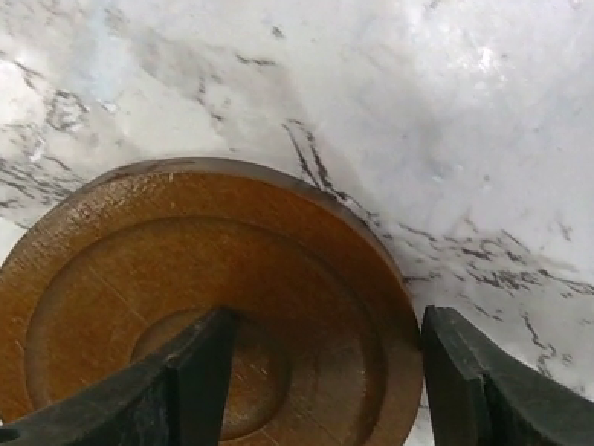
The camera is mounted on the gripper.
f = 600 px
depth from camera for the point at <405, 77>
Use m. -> About 0.14 metres from the camera.
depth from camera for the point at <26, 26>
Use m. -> About 0.14 metres from the camera.
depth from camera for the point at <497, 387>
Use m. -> About 0.09 metres from the camera.
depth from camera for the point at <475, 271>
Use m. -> About 0.15 metres from the camera.
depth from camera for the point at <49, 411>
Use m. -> About 0.09 metres from the camera.
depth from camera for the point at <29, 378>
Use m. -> About 0.15 metres from the camera.
